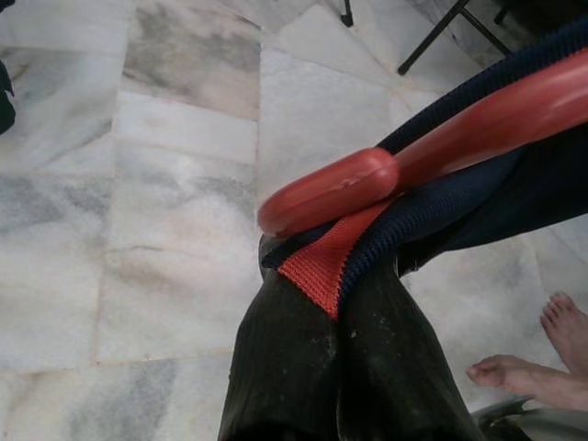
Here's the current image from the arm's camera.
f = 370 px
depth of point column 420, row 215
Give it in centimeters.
7.1 cm
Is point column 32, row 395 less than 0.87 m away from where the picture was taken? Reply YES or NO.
YES
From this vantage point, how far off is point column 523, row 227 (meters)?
0.114 m
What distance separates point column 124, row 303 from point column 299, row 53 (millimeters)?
665 mm
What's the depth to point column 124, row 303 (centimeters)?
63.7 cm
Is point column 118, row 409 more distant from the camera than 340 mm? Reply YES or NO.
YES
